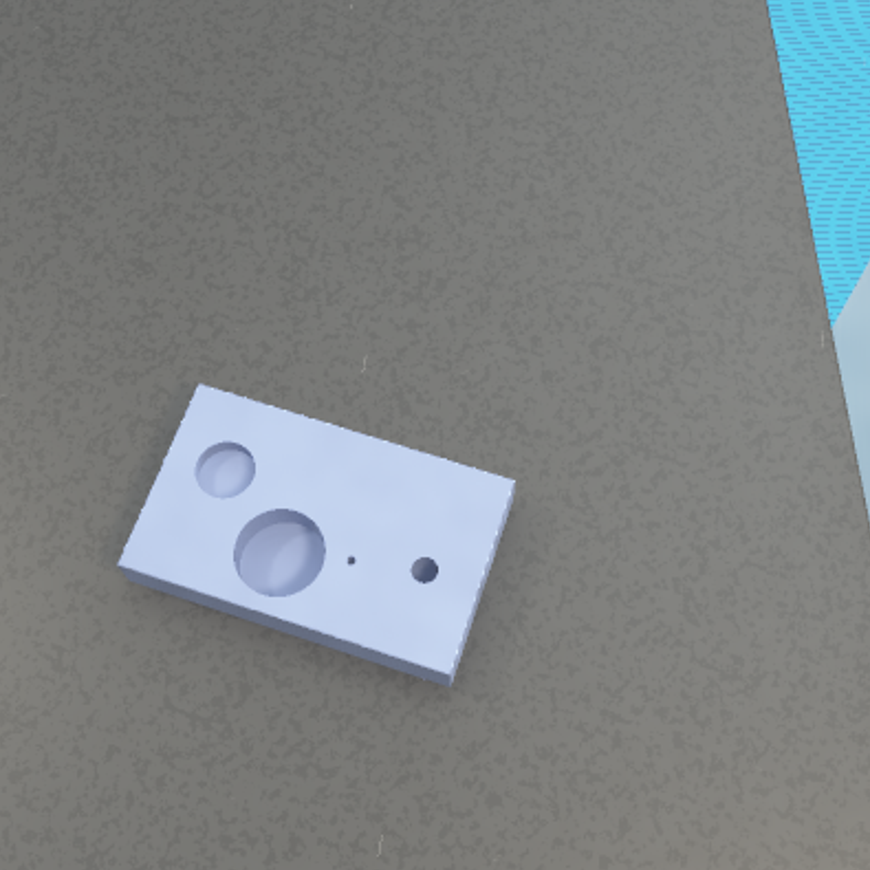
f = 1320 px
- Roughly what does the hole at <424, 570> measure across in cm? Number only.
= 1.2
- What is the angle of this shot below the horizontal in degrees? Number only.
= 67
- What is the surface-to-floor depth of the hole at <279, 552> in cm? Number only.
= 2.0
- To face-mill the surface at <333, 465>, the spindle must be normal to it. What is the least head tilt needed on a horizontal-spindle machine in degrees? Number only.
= 90
